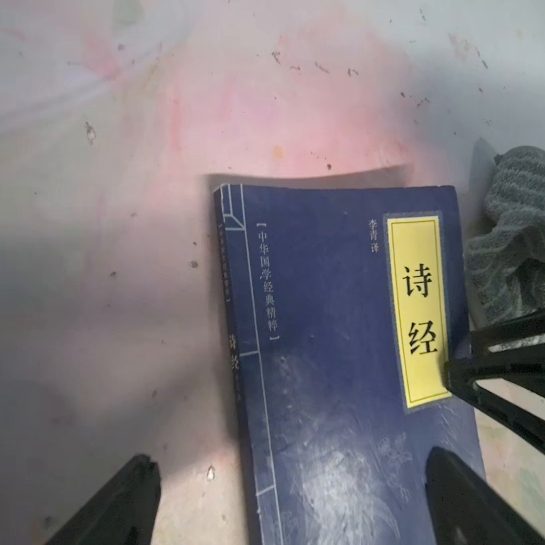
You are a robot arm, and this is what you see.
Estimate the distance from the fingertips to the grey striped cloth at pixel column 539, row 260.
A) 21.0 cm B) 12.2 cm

A

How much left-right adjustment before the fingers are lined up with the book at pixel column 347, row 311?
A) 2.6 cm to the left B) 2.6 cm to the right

B

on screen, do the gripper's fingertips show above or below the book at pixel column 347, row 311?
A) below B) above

A

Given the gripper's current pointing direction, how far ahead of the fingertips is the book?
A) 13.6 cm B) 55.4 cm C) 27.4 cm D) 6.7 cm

D

